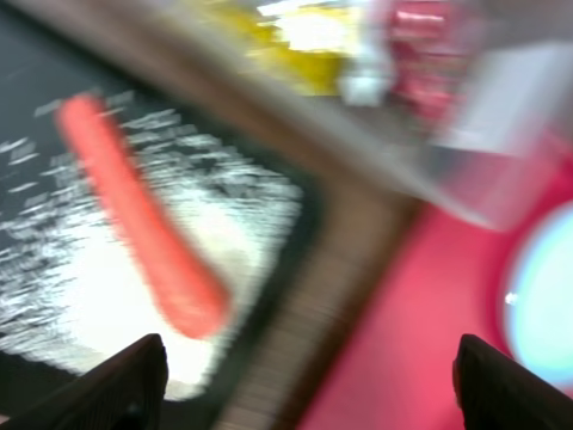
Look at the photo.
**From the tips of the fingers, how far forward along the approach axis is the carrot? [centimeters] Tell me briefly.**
The carrot: 10.5 cm.

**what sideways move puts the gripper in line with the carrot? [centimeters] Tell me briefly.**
Just about 6.9 cm to the left.

